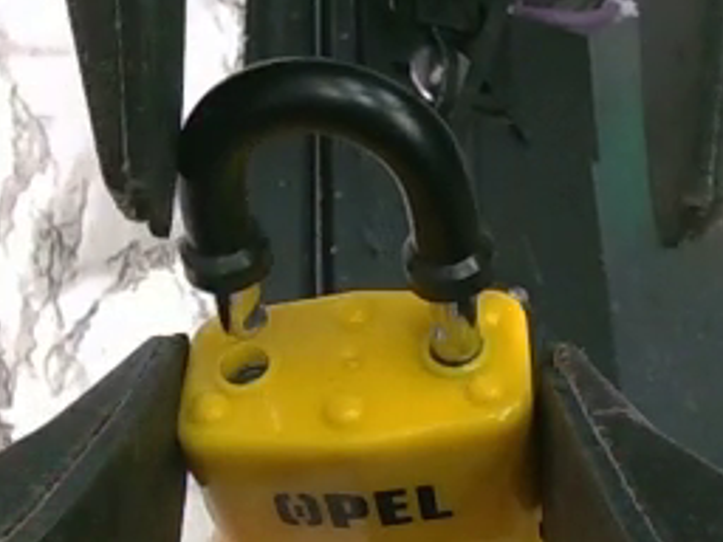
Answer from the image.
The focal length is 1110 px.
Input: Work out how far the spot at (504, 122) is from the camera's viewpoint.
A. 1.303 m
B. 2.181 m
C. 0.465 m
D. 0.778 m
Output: C
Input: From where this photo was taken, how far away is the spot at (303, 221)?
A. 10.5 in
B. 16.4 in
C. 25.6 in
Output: B
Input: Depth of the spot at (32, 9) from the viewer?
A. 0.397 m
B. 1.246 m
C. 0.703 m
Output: A
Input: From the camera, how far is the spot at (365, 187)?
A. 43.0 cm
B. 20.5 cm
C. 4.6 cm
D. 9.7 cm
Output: A
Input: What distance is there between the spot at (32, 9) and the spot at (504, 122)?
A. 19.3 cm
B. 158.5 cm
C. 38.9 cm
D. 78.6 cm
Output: A
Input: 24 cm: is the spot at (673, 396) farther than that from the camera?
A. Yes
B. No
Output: A
